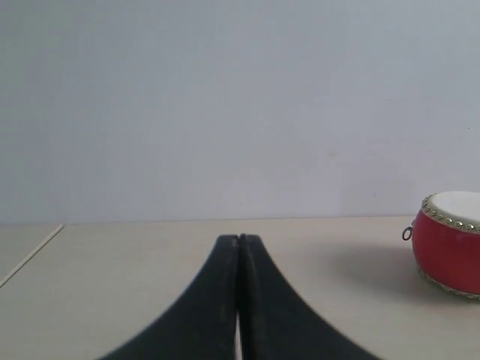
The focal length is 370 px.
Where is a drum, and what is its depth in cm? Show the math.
Position in the image: (450, 240)
Endpoints: (440, 193), (440, 285)
Size in pixels = 285 − 193 = 92 px
Actual size ≈ 12.0 cm
Distance = focal length × actual size ÷ size in pixels = 370 × 12.0 ÷ 92 = 48.3 cm
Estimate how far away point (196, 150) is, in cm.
64.7
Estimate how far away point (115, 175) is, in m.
0.666
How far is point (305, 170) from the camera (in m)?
0.661
